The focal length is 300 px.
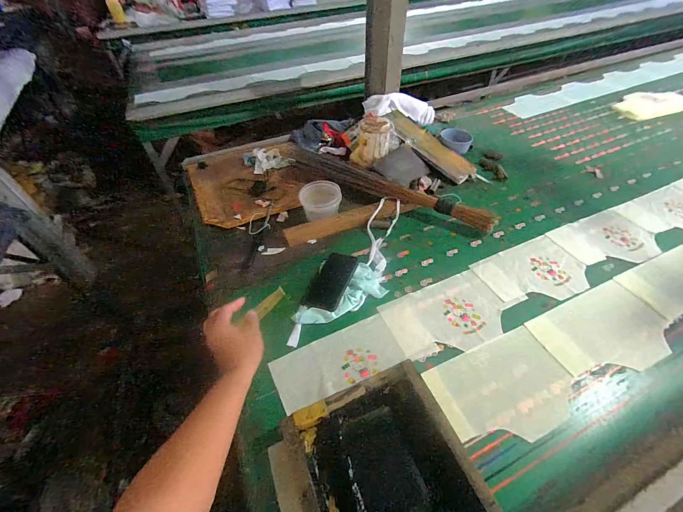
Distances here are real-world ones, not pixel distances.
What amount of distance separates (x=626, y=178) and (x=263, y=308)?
1197 millimetres

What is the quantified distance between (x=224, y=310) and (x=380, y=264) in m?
0.384

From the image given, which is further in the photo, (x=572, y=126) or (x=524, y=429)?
(x=572, y=126)

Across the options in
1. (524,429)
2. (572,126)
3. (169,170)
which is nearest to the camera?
(524,429)

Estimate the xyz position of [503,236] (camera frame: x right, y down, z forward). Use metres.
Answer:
(0.437, -0.052, 0.821)

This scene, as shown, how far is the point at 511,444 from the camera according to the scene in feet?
1.645

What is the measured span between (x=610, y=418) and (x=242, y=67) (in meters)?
2.545

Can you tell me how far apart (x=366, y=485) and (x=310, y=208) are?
2.082 feet

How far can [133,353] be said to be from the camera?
1.170 metres

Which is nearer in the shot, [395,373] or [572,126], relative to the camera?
[395,373]

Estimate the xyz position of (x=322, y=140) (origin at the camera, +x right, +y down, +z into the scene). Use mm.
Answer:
(-76, -457, 1205)

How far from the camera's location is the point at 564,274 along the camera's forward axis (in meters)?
0.731

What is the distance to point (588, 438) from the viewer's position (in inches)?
19.95

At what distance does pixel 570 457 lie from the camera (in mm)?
488

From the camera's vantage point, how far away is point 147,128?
60.45 inches

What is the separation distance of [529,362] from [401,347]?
0.244 m

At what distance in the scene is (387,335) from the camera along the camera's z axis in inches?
25.34

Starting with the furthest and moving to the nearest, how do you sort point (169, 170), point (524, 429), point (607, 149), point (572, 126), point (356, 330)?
1. point (169, 170)
2. point (572, 126)
3. point (607, 149)
4. point (356, 330)
5. point (524, 429)

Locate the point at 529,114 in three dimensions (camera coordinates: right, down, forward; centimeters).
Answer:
(83.5, -63.0, 135.2)

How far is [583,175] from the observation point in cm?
101.9

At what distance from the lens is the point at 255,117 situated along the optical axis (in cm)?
180.5

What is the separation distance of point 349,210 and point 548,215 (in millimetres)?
580
